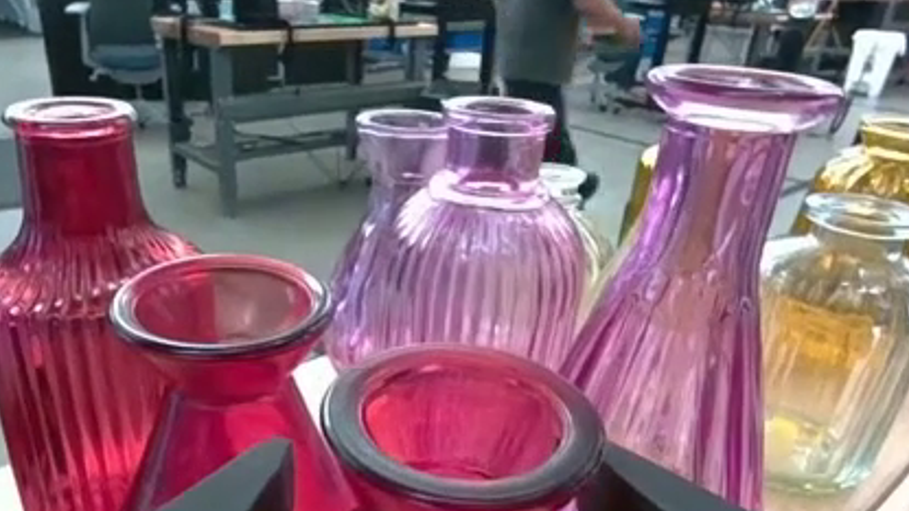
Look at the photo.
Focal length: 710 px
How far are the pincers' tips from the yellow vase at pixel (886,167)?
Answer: about 26.6 centimetres
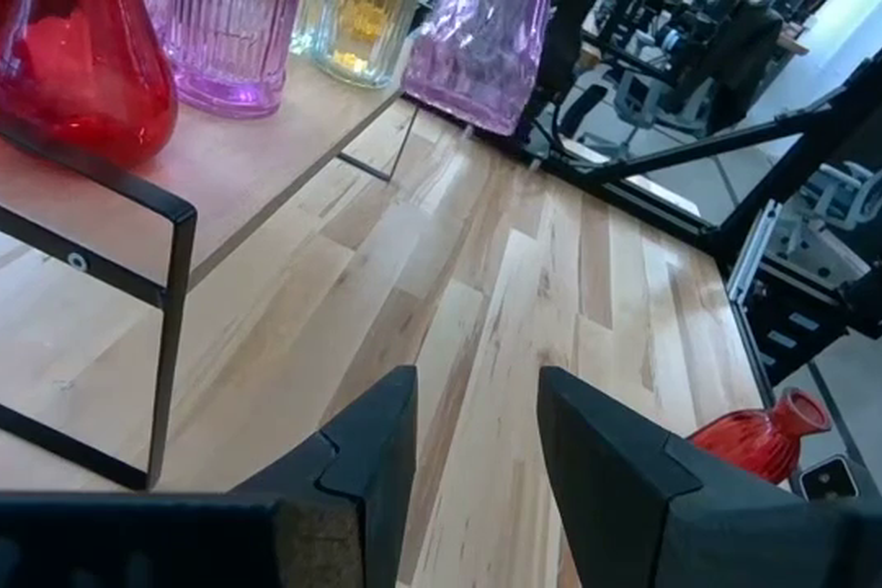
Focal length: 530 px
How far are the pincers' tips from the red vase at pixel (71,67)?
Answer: about 19.6 centimetres
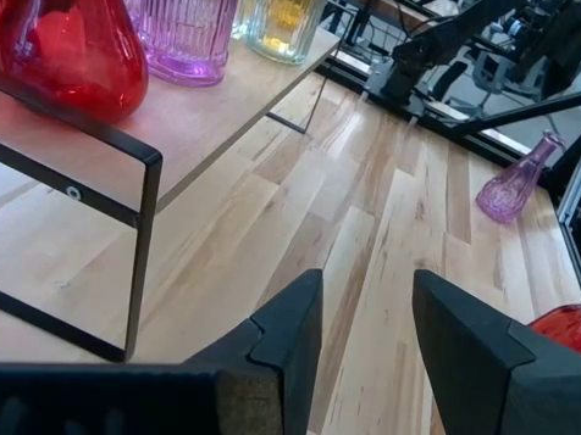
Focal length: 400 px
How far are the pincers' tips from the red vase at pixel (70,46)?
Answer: about 19.4 centimetres
